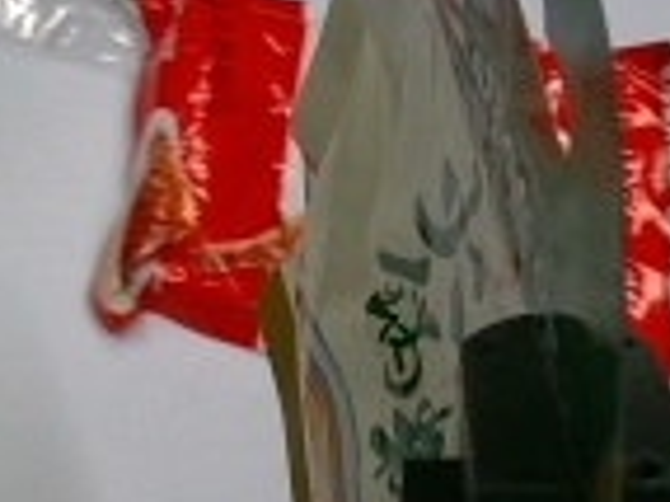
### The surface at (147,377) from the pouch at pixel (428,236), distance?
0.23 m

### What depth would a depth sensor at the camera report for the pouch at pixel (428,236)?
0.12 m

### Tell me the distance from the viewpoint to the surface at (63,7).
0.40 m

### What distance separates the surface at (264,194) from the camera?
0.36 m

